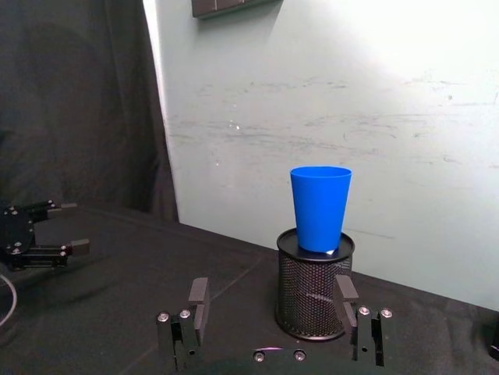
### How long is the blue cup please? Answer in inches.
3.8 inches.

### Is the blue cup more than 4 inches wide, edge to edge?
No.

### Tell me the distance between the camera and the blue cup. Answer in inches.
11.7 inches.

